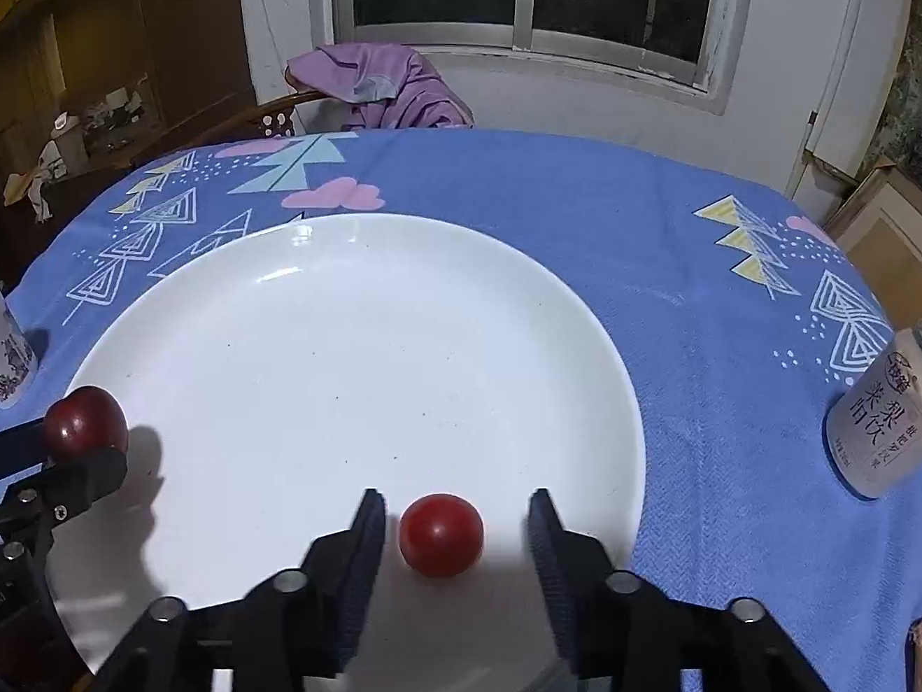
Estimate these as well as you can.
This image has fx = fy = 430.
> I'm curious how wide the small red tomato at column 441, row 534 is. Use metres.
0.027 m
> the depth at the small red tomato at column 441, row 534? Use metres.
0.127 m
